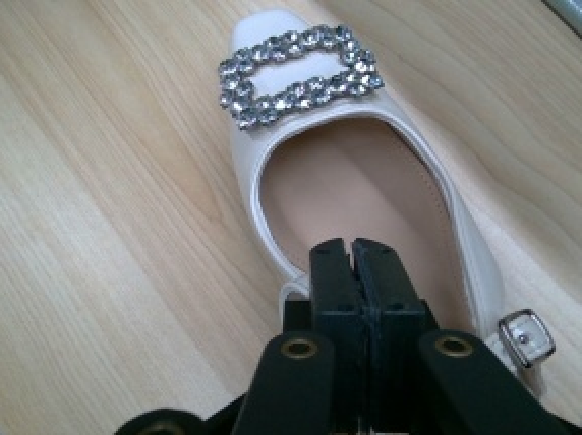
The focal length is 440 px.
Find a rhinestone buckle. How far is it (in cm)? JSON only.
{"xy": [255, 110], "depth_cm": 15.2}
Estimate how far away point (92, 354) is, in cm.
18.1
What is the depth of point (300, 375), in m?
0.07
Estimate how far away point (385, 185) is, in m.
0.18
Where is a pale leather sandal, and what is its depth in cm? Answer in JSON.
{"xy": [340, 171], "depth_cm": 18.1}
